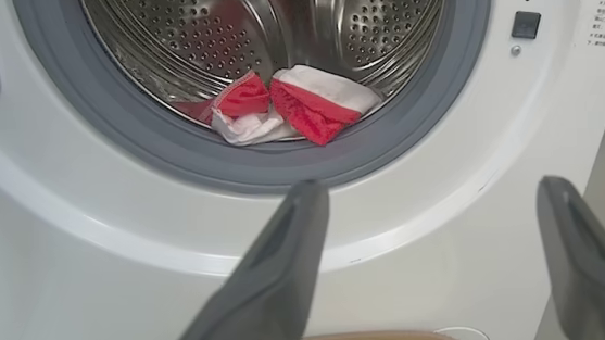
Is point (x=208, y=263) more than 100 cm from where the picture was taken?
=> No.
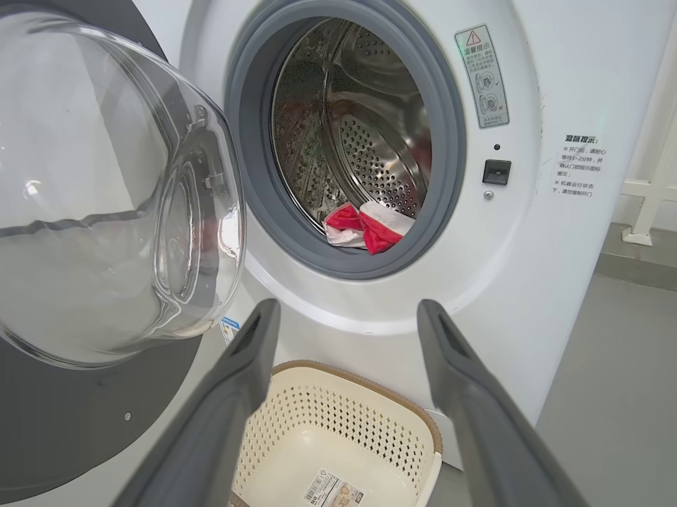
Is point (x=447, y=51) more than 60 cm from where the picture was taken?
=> No.
